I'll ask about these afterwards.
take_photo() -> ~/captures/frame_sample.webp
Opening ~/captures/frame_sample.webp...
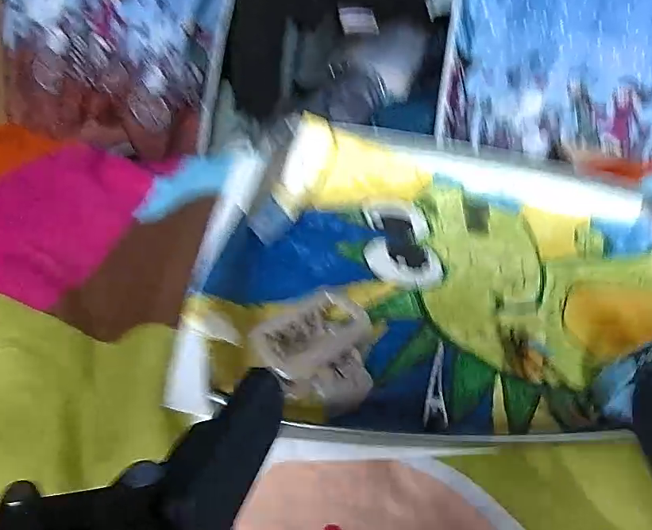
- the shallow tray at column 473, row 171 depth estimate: 40.2 cm
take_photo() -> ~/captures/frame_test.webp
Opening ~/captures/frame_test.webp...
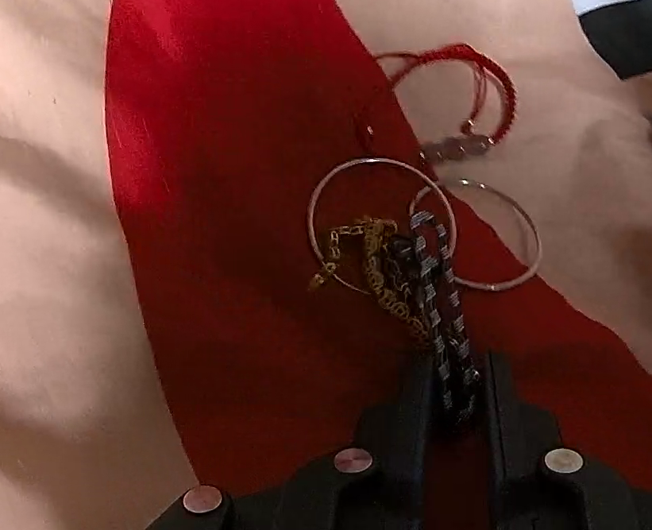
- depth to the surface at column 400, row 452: 8.3 cm
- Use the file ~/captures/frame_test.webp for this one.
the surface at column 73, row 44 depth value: 11.8 cm
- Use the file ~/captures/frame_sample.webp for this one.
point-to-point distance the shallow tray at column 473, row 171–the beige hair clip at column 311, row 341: 23.2 cm
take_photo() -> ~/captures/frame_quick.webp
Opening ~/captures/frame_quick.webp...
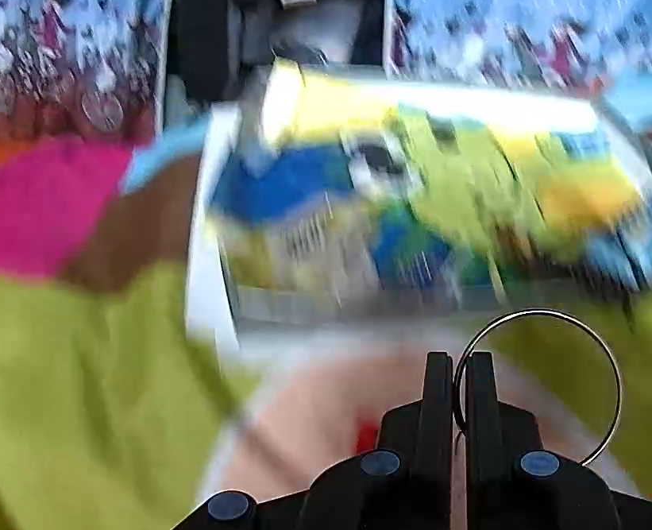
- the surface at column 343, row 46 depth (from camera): 124.8 cm
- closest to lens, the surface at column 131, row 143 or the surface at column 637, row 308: the surface at column 637, row 308
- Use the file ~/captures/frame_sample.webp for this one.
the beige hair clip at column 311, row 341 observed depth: 25.6 cm
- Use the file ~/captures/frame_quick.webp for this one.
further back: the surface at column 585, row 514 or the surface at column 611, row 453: the surface at column 611, row 453
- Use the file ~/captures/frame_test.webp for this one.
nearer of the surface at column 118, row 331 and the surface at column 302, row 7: the surface at column 118, row 331
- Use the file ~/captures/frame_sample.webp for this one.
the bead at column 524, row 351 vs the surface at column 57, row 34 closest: the bead at column 524, row 351
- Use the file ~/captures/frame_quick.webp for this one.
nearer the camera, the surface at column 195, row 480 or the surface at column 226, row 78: the surface at column 195, row 480
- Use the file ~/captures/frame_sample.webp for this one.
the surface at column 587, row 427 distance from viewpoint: 25.0 cm
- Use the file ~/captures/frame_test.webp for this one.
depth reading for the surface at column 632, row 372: 11.5 cm
